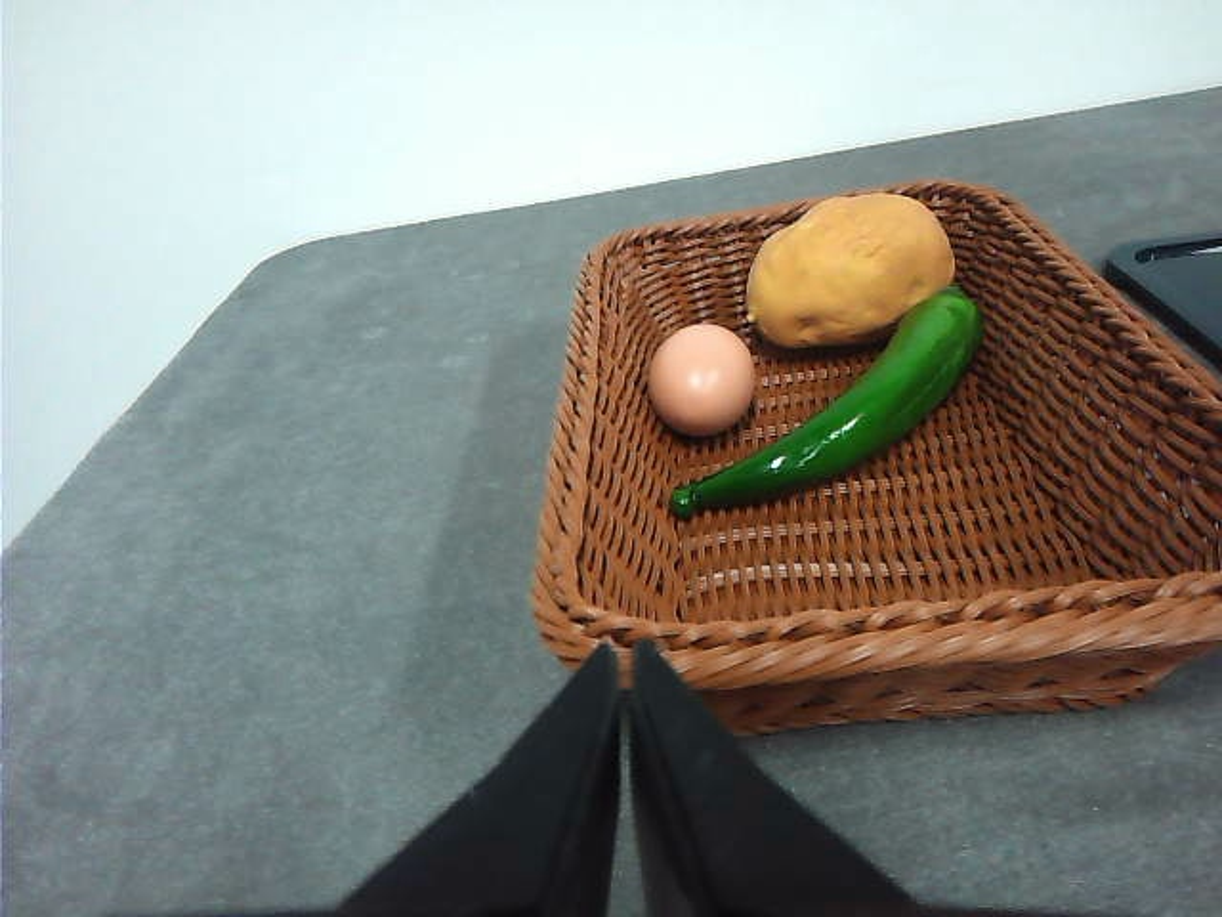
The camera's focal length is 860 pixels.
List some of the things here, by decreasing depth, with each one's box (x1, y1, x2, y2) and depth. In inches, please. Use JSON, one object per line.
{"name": "black plastic tray", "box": [1106, 231, 1222, 369], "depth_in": 16.8}
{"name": "yellow potato", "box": [747, 193, 955, 348], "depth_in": 14.2}
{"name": "green cucumber", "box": [670, 287, 981, 520], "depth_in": 13.4}
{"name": "brown egg", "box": [647, 323, 756, 436], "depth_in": 13.3}
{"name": "brown wicker basket", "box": [533, 181, 1222, 732], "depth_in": 11.3}

